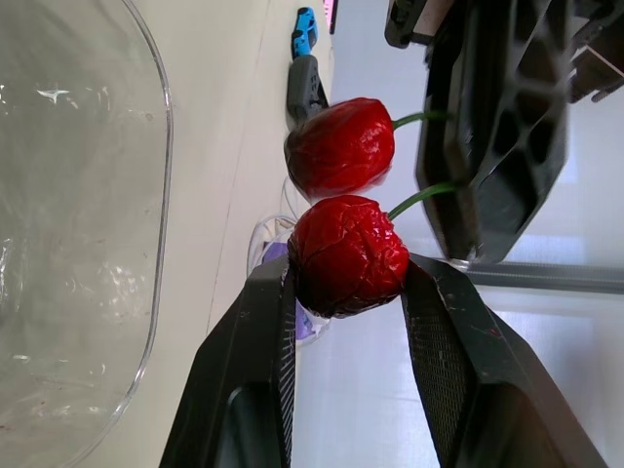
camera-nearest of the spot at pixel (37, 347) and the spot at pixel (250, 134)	The spot at pixel (37, 347)
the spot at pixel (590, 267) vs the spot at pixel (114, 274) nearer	The spot at pixel (114, 274)
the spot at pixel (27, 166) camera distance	17.3cm
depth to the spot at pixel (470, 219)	8.9cm
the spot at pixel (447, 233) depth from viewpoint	9.7cm
